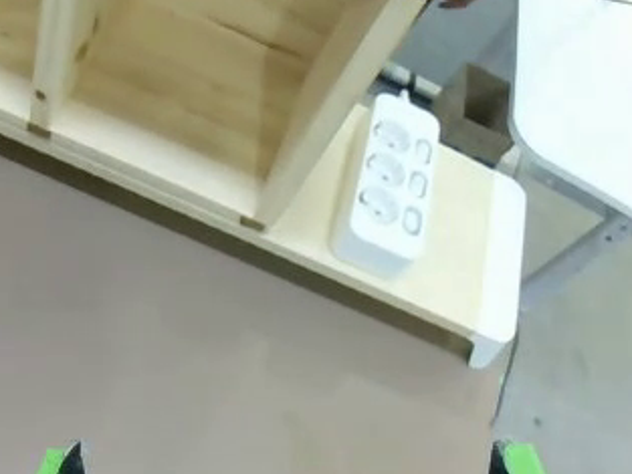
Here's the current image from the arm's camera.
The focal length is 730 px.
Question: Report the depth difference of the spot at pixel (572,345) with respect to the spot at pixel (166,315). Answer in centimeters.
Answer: 143.4

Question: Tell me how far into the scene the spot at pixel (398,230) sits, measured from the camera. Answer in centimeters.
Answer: 60.9

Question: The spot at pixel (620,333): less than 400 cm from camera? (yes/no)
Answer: yes

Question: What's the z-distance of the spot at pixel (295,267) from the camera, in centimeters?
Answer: 66.0

